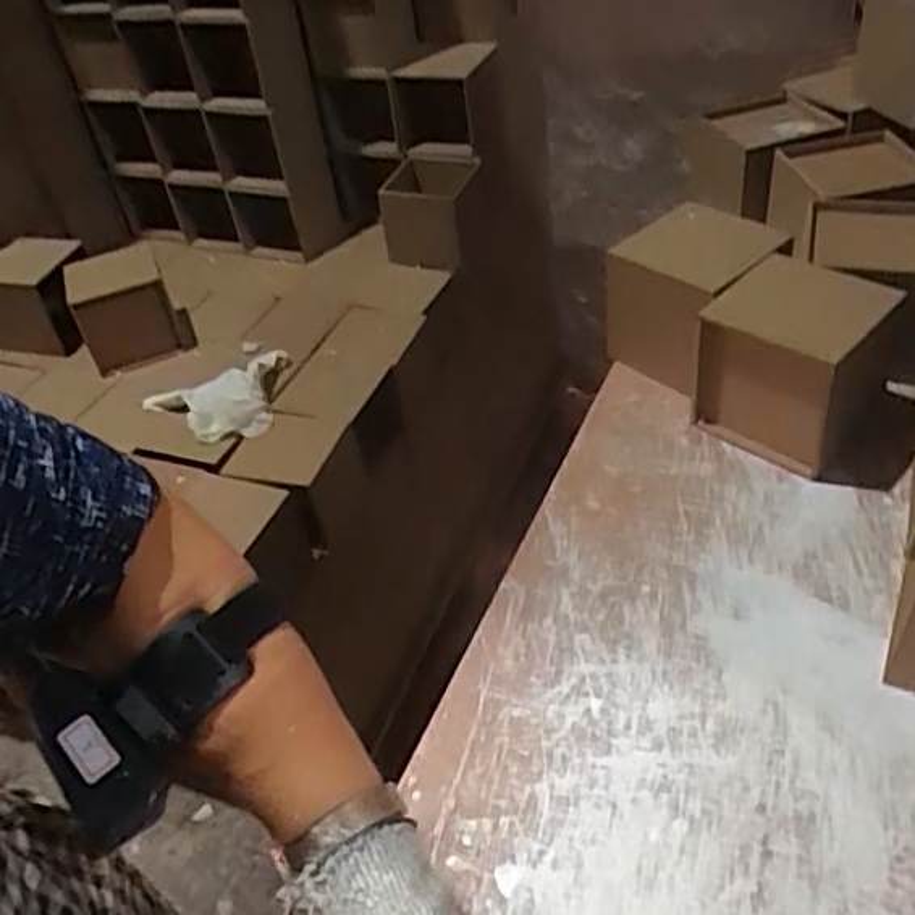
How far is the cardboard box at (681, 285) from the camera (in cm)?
79.4
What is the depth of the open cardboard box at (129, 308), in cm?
118.7
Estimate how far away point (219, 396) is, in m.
1.06
